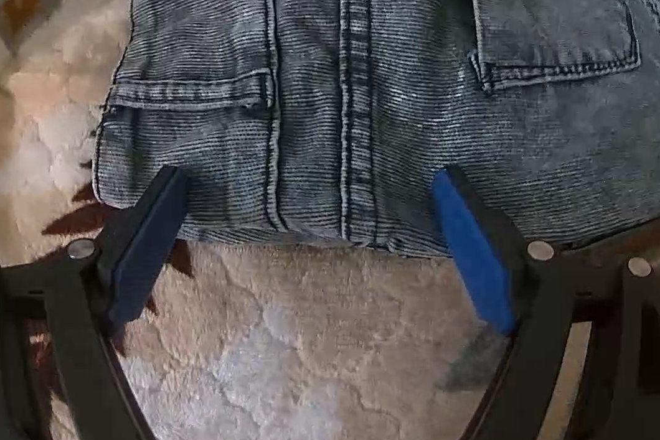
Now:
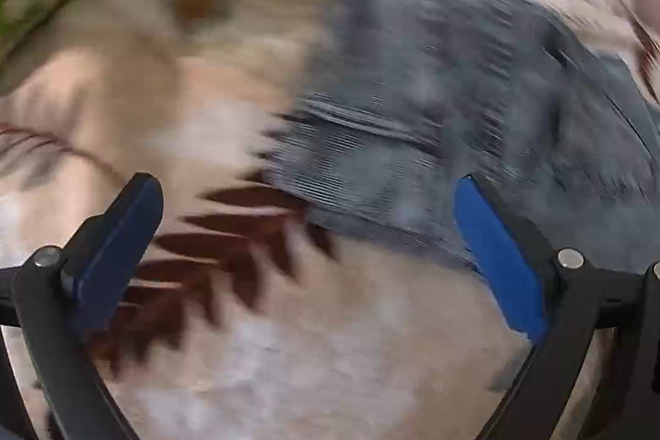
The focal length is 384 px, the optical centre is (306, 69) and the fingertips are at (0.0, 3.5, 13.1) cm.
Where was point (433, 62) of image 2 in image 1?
out of view
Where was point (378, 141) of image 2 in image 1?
[198, 119]
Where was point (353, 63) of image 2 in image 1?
[161, 16]
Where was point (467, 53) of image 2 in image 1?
out of view
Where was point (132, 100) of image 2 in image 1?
out of view
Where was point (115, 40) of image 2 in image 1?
out of view
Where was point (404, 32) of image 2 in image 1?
out of view
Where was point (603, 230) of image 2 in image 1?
[569, 139]
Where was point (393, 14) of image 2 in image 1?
out of view
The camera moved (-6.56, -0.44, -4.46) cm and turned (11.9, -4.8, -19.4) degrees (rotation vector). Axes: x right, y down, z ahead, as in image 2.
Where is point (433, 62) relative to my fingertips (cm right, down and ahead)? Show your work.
Same point in image 1: out of view, so can't triangulate
Estimated depth ≈ 19.1 cm
Right of the camera ≈ 6.6 cm
Down from the camera ≈ -0.4 cm
Offset = (right, down, depth) - fingertips = (6.6, -0.4, 19.1) - (0.0, 3.5, 13.1) = (6.6, -3.9, 6.0) cm
Between the fingers? no
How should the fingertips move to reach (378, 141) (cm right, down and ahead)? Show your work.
Same point in image 1: (198, 119)
Lens distortion: small
Without the rotation = (198, 119) rotated by (-11.9, 4.8, 19.4) degrees = (204, 165)
Disparity in x = 204 - 378 = -174 px
Pixels from centre = 204 - 306 = -102 px
Depth = (focal length · move right - pixels from centre · move ahead) / disparity = (384 · (-6.56) - (-102) · (-4.46)) / (-174) = (-2519.04 - 454.92) / (-174) = -2973.96 / (-174) = 17.1 cm
Right of the camera = (x - centre x) · depth / focal length = (378 - 306) · 17.1 / 384 = 3.2 cm
Down from the camera = (y - centre y) · depth / focal length = (141 - 69) · 17.1 / 384 = 3.2 cm
Offset = (right, down, depth) - fingertips = (3.2, 3.2, 17.1) - (0.0, 3.5, 13.1) = (3.2, -0.3, 4.0) cm
Between the fingers? no
